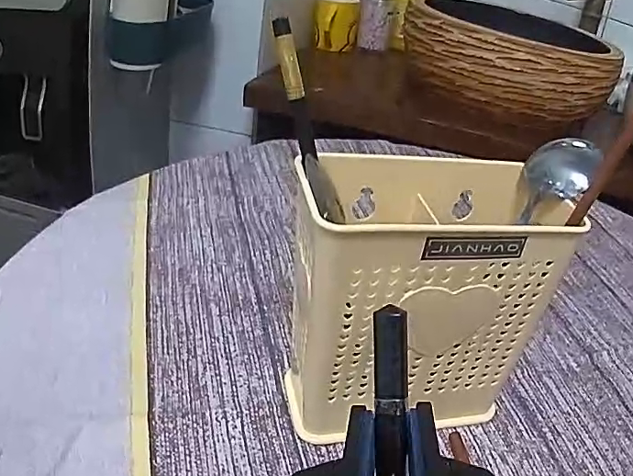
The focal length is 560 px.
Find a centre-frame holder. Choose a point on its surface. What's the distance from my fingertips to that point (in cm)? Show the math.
Where the fingertips would meet: pixel (390, 424), depth ≈ 13.1 cm
Centre-frame holder: pixel (436, 286), depth ≈ 26.5 cm
Forward = object depth - fingertip depth = 26.5 - 13.1 = 13.4 cm
Right of the fingertips ≈ 2.1 cm
Down from the fingertips ≈ -3.1 cm
Total distance = √(forward² + right² + down²) = √(13.4² + 2.1² + (-3.1)²) = 13.9 cm
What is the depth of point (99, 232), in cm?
43.8
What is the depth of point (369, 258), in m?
0.243
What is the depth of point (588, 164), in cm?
29.5
